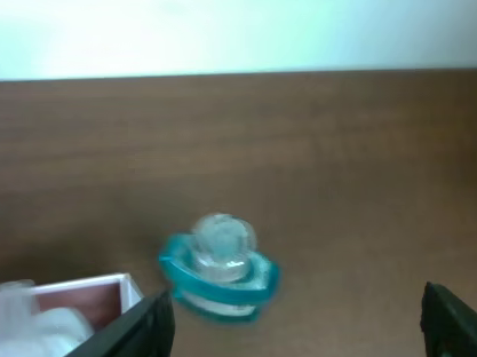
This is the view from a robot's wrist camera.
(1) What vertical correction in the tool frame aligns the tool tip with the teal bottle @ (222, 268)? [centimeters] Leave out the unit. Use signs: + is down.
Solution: 5.5
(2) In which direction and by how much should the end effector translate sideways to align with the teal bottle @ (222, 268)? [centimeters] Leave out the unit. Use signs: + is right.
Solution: -3.3
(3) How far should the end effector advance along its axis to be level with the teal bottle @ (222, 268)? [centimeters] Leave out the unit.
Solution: 8.4
